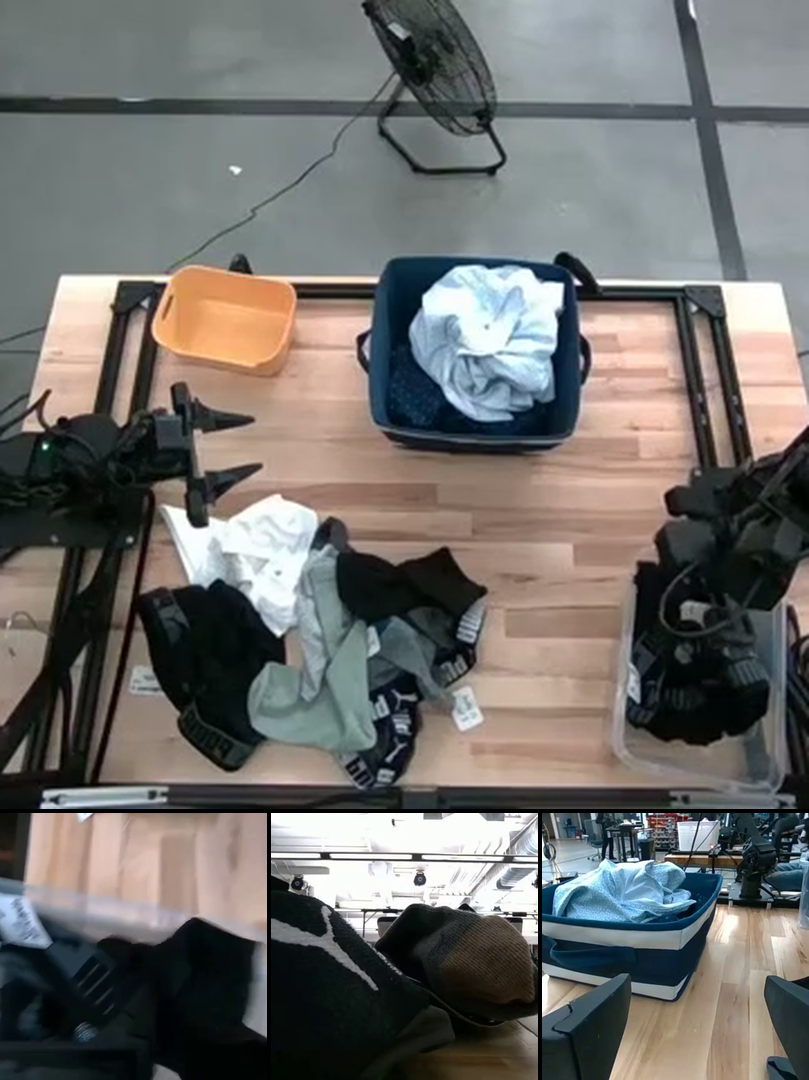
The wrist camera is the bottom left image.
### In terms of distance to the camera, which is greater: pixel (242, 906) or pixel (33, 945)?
pixel (242, 906)

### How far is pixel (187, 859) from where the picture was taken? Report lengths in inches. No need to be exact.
11 inches

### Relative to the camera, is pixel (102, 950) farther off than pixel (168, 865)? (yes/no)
no

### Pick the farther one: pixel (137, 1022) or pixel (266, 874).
pixel (266, 874)

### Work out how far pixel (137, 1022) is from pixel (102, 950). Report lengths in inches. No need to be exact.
4 inches

